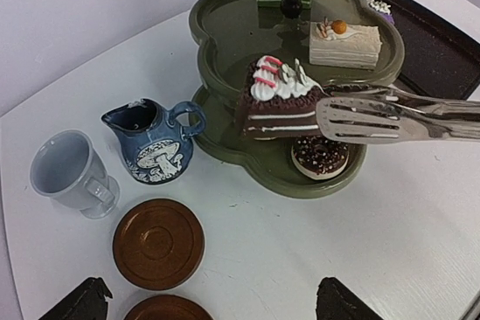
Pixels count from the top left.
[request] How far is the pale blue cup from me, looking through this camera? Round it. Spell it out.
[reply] thirty-four centimetres
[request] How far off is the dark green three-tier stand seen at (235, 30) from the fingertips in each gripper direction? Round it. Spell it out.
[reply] right by two centimetres / up by seven centimetres / forward by twenty-eight centimetres
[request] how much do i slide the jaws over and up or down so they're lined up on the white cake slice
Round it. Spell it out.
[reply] right by eleven centimetres / up by seven centimetres
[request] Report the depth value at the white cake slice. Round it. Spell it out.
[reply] twenty-three centimetres
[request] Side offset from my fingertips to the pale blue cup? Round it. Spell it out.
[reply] left by eighteen centimetres
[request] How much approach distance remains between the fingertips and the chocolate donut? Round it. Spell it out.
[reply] twenty-two centimetres
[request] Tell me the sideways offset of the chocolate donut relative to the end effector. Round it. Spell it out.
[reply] right by twelve centimetres
